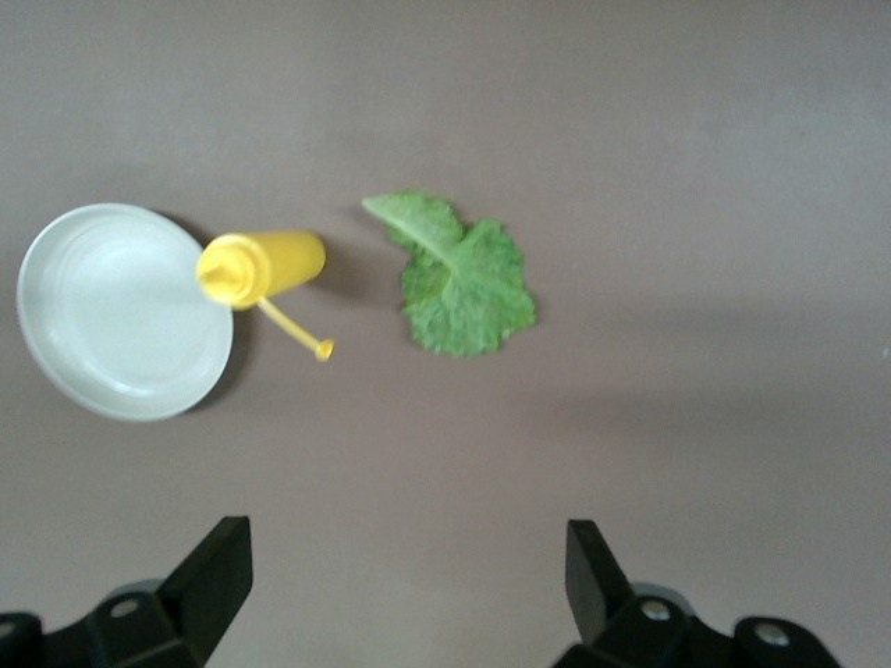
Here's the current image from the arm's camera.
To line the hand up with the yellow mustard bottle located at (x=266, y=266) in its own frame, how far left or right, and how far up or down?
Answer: 4.2 inches to the left; 3.3 inches up.
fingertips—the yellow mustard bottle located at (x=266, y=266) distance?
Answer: 9.4 inches.
